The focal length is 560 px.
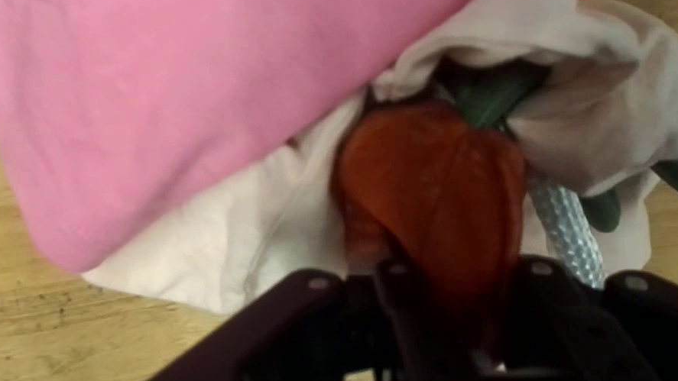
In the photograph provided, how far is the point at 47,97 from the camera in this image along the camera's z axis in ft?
0.56

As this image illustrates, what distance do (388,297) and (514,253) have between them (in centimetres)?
3.6

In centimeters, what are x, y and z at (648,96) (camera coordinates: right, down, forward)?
(7.6, -2.3, 13.8)

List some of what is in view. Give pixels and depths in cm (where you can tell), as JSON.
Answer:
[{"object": "red radish", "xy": [446, 196], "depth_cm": 13.5}, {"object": "white cord", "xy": [567, 227]}, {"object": "green strip", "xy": [494, 96], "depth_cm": 14.5}]

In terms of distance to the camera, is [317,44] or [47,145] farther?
[47,145]

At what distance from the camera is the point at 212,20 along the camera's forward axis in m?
0.15

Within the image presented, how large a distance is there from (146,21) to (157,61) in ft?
0.04

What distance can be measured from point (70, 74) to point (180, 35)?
0.04m

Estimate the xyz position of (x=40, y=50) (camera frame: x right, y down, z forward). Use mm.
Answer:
(-90, -42, 167)

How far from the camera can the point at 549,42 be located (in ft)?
0.42

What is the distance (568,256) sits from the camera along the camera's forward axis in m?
0.18

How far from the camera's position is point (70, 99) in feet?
0.55

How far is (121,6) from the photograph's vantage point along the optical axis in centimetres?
15.4

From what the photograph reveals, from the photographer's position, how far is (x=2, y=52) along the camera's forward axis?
175 millimetres

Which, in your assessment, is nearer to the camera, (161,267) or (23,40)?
(23,40)

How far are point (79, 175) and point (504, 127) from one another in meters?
0.13

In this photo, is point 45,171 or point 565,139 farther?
point 45,171

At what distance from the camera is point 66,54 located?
163mm
